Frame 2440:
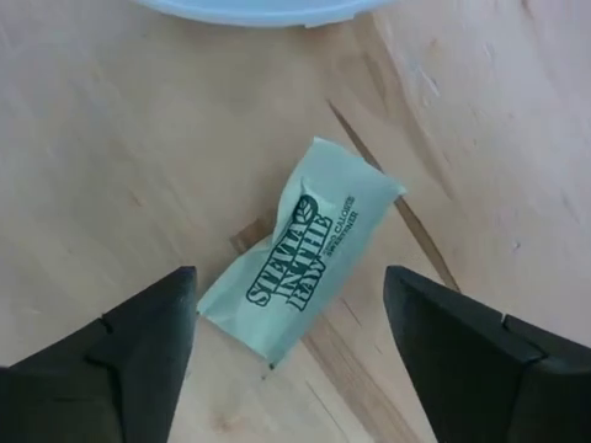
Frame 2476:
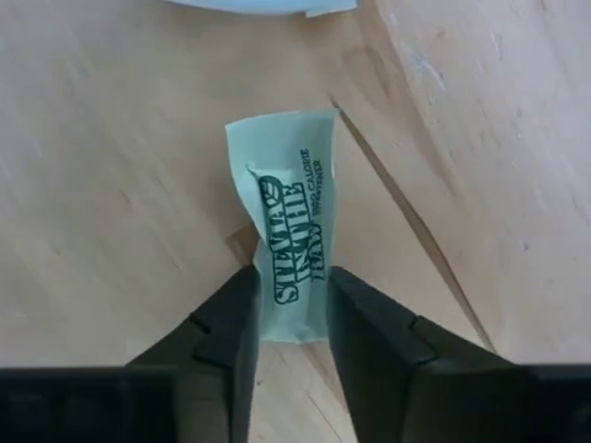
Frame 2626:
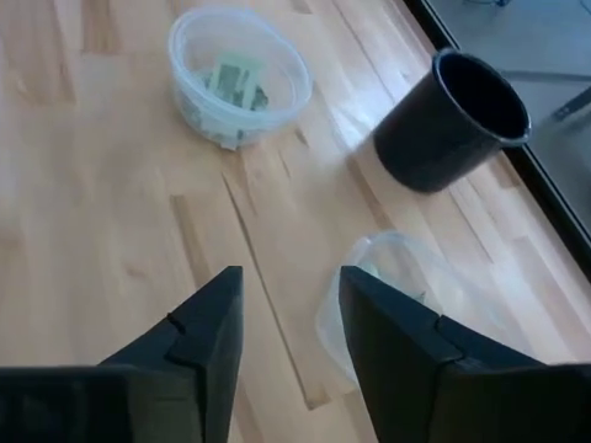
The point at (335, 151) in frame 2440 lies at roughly 107 mm from the camera.
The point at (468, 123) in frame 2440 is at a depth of 110 mm.
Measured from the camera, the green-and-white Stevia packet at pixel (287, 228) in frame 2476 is 95 mm away.
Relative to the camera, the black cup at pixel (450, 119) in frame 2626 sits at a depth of 314 mm.
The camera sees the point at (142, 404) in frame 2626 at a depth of 38 mm.
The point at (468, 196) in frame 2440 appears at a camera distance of 113 mm.
